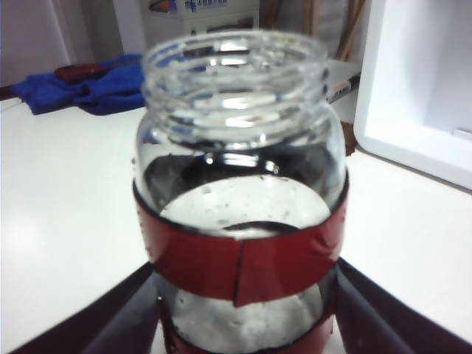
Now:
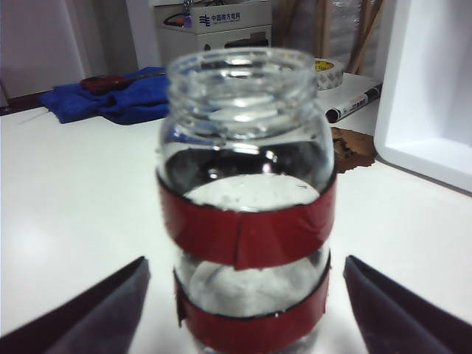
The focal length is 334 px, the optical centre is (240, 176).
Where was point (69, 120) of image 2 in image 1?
[43, 111]
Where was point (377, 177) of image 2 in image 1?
[358, 168]
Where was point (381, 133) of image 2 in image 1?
[361, 122]
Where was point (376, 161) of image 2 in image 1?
[356, 150]
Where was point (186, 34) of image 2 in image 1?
[172, 20]
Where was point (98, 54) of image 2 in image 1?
[83, 41]
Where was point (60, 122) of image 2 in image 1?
[33, 113]
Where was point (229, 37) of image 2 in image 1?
[217, 22]
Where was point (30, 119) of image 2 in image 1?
[3, 110]
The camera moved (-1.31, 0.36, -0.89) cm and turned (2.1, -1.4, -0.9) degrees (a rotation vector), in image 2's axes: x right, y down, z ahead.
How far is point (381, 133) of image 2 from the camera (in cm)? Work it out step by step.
In image 1: (361, 122)
Lens distortion: small
Corrected for the turn = (361, 122) rotated by (-2.1, 1.4, 0.9) degrees = (370, 136)
Shift in x = 370 − 381 = -11 px
Pixels from centre = 370 − 240 = 130 px
Depth = (focal length × move right − pixels from centre × move ahead) ÷ shift = (334 × (-1.31) − 130 × (-0.89)) ÷ (-11) = (-437.54 − (-115.7)) ÷ (-11) = -321.84 ÷ (-11) = 29.3 cm
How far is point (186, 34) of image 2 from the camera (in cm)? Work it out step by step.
In image 1: (172, 20)
Lens distortion: small
Corrected for the turn = (172, 20) rotated by (-2.1, 1.4, 0.9) degrees = (184, 34)
Shift in x = 184 − 186 = -2 px, too small to triangulate
Estimated depth ≈ 172.0 cm
